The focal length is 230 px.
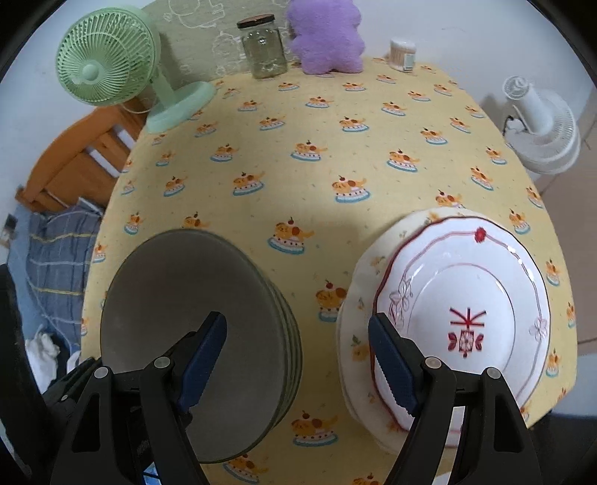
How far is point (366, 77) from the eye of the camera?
1.051 feet

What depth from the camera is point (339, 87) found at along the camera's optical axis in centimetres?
31.0

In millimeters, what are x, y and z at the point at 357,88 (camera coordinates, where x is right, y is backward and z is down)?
(102, -304, -282)

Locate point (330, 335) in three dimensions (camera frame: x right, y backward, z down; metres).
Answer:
(0.027, -0.182, 0.066)

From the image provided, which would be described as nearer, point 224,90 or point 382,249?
point 382,249

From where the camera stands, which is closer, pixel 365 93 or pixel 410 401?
pixel 410 401

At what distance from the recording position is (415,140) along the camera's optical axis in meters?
0.247

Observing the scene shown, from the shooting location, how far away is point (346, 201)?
226mm

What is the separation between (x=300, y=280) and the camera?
20.3cm

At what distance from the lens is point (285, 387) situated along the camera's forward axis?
83 mm

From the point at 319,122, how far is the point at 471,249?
248mm

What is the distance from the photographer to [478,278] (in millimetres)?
151

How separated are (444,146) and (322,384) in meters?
0.319

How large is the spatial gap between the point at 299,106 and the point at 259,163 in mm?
131

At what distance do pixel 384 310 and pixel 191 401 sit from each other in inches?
4.71

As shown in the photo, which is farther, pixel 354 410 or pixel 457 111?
pixel 457 111

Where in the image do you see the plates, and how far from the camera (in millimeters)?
(463, 320), 144 millimeters

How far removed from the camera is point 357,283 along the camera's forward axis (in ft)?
0.508
